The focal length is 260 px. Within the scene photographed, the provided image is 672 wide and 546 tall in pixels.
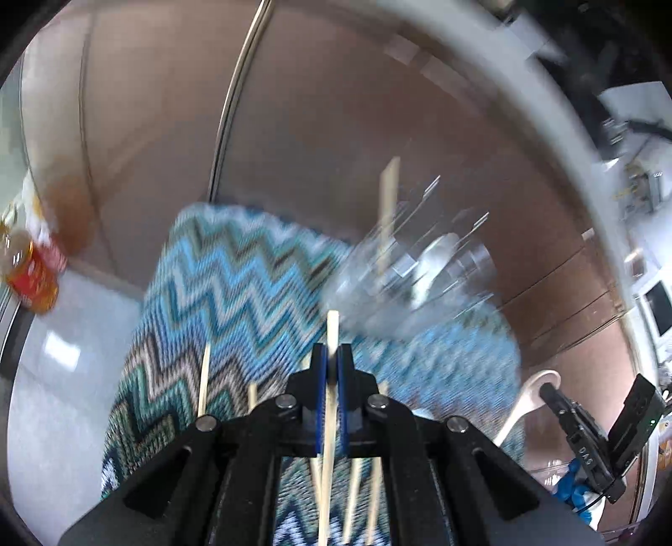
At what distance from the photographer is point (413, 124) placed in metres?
0.213

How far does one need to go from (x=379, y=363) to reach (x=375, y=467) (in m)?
0.123

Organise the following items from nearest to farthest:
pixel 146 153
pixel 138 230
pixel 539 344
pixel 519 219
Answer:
1. pixel 146 153
2. pixel 519 219
3. pixel 138 230
4. pixel 539 344

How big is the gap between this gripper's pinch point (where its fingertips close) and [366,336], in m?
0.176

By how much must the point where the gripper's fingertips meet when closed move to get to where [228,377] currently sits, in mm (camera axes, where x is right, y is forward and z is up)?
(-95, 82, -52)

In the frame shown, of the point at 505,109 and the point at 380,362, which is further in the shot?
the point at 380,362

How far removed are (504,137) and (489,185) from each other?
0.219 feet

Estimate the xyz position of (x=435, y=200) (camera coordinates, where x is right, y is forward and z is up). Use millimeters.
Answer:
(126, 286, 101)

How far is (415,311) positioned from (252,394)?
175mm

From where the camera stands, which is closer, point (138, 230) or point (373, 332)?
point (373, 332)

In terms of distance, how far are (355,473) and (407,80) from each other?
1.250ft

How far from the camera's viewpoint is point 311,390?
92 millimetres

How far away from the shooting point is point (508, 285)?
0.410 meters

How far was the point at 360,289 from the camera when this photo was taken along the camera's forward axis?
231 mm

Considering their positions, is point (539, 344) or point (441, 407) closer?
point (441, 407)

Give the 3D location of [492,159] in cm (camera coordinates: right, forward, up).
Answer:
(17.9, 22.5, 13.9)

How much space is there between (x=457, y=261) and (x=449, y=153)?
4.64 inches

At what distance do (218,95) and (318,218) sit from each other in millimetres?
200

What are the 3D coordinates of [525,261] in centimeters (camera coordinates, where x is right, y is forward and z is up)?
(32.9, 35.0, 3.6)

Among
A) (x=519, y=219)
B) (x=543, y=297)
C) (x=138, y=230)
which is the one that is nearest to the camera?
(x=519, y=219)

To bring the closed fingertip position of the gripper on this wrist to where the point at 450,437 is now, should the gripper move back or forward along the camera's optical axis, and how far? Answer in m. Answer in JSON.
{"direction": "back", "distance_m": 0.068}

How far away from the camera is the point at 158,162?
258 mm

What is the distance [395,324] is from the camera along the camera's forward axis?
270mm

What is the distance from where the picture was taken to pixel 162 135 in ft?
0.742

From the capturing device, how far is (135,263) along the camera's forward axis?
45.4 cm

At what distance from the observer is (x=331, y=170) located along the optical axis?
27.1 cm

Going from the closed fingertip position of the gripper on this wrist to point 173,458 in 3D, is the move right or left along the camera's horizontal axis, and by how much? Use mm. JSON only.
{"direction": "left", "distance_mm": 46}
